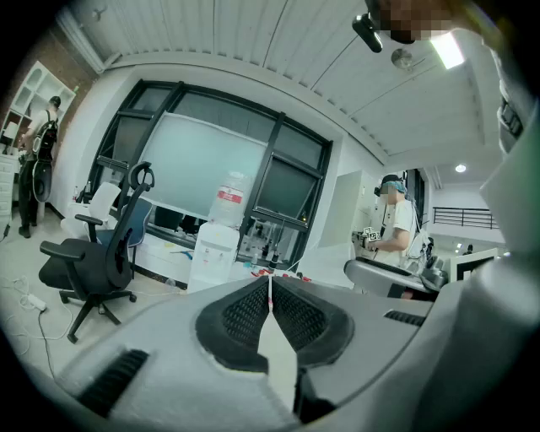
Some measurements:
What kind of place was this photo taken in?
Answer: An indoor lab or workshop
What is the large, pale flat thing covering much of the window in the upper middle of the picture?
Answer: It is a pale blind or screen.
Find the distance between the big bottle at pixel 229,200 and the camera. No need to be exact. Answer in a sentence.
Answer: Relative to the camera, the big bottle at pixel 229,200 sits at a depth of 0.9 metres.
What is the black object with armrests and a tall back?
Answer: It is an office chair.
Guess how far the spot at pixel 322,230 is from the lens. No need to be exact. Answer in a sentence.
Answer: From the look of it, the spot at pixel 322,230 is 1.5 metres from the camera.
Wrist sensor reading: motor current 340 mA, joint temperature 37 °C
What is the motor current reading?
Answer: 340 mA
